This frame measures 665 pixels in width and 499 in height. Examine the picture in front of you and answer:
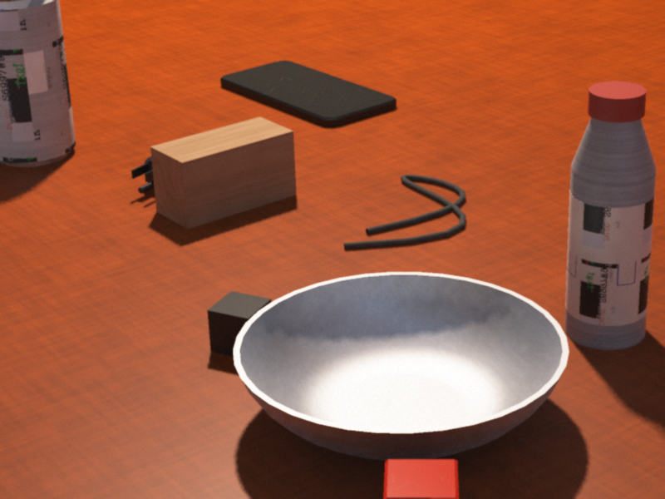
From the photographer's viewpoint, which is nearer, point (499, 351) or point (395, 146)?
point (499, 351)

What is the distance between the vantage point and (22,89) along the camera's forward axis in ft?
3.43

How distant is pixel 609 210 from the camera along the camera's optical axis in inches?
29.54

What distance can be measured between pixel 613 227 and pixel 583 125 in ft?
1.25

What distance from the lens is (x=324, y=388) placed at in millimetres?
747

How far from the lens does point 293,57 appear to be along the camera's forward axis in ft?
4.32

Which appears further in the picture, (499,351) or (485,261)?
(485,261)

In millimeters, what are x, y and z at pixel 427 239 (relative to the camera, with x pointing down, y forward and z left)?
(-7, 925, -63)

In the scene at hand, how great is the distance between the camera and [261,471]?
68.5cm

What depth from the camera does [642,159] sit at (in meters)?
0.75

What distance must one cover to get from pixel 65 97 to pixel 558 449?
53.8cm

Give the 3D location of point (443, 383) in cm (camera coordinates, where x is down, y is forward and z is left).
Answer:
(7.2, 74.9, -5.9)

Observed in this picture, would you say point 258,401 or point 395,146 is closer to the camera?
point 258,401

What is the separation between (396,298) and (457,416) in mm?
94

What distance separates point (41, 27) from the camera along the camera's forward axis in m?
1.04

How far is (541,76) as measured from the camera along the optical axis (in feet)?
4.06

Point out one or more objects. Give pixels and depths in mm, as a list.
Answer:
- bottle (610,221): 753 mm

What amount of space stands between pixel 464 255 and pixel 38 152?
14.08 inches
